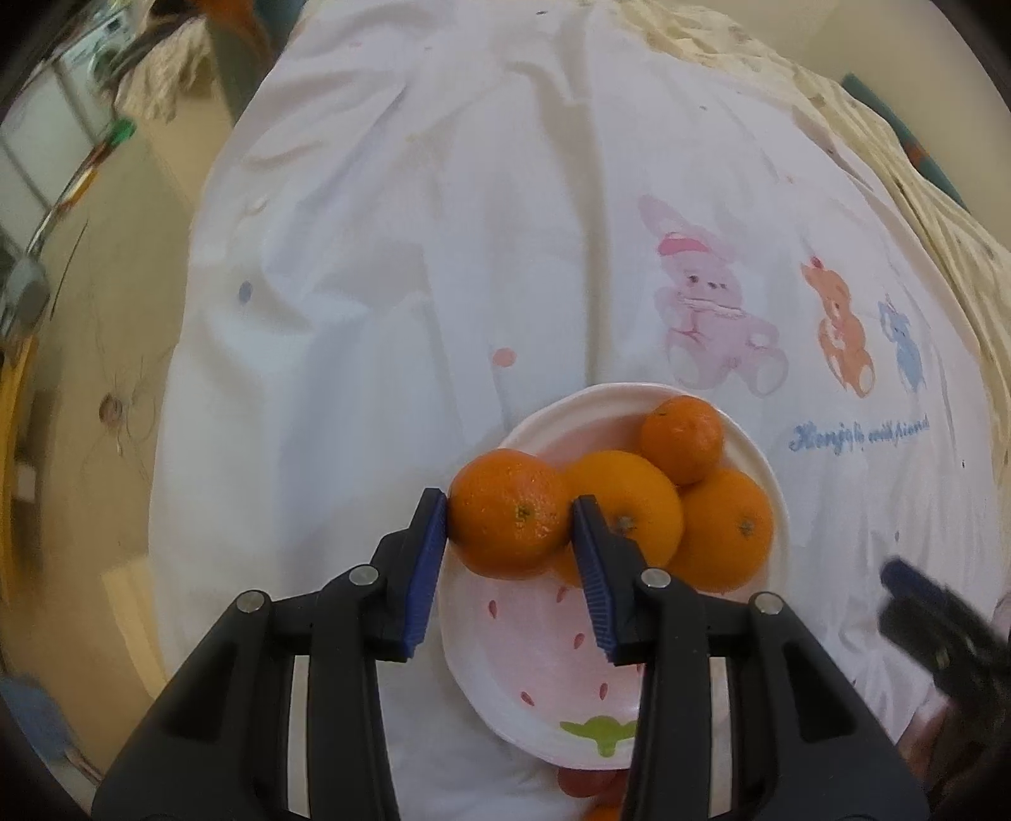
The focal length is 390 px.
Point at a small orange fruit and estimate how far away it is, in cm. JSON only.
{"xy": [510, 514], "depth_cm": 10.5}
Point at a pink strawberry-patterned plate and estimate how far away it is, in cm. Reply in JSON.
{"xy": [524, 657], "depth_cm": 15.5}
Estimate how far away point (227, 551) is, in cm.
12.8
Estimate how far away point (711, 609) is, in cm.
6.8
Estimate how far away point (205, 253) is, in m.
0.183
